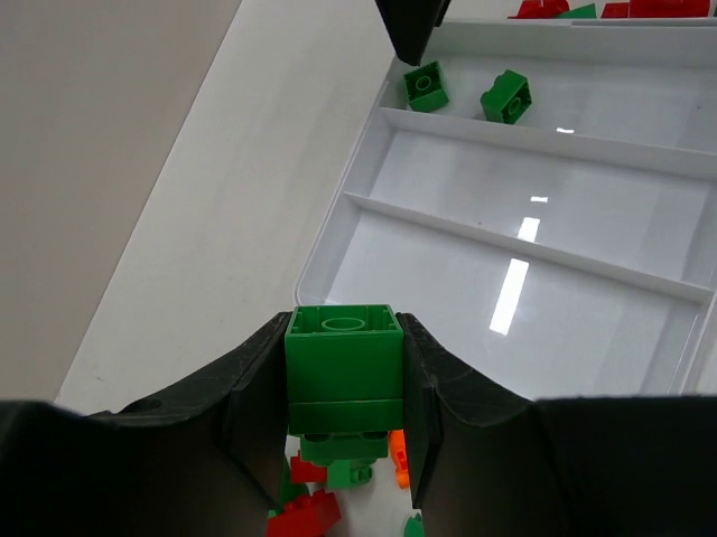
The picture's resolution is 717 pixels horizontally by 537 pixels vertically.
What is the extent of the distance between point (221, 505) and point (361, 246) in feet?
1.06

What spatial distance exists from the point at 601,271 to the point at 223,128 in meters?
0.44

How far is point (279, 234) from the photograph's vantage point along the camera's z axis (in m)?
0.44

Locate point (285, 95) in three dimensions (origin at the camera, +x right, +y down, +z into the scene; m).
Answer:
(-0.087, -0.204, 0.496)

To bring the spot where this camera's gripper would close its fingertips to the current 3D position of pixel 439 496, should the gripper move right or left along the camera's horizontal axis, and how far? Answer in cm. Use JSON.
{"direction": "right", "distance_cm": 1.8}

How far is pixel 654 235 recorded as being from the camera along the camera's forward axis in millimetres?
285

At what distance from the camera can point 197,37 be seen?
556mm

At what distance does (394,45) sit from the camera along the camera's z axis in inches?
9.92

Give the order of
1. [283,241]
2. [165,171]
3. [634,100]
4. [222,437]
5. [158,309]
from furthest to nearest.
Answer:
[165,171] → [158,309] → [283,241] → [634,100] → [222,437]

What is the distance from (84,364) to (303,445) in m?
0.52

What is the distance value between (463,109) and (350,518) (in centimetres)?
34.5

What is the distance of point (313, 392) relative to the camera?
11.9 cm

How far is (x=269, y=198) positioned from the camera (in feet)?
1.52

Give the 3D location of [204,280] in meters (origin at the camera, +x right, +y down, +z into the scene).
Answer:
(-0.171, 0.006, 0.475)

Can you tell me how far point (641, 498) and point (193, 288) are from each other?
0.49 m

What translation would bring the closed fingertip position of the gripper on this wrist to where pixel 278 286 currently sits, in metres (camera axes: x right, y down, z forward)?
(-0.075, -0.004, 0.276)

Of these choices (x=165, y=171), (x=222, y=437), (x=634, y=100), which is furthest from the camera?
(x=165, y=171)

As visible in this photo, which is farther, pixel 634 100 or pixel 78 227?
pixel 78 227

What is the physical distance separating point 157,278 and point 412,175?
0.33m

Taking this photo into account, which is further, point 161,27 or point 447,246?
point 161,27

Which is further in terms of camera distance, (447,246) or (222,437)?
(447,246)

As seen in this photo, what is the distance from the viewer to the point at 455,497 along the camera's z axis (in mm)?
64

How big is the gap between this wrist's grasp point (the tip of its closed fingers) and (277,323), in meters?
0.03

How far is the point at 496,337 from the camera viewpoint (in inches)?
12.38

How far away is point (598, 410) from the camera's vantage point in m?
0.03

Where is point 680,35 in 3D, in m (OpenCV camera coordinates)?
(0.209, -0.157, 0.284)

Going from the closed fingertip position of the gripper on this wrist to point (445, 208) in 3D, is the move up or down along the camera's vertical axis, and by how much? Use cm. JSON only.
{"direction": "up", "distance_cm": 7.0}
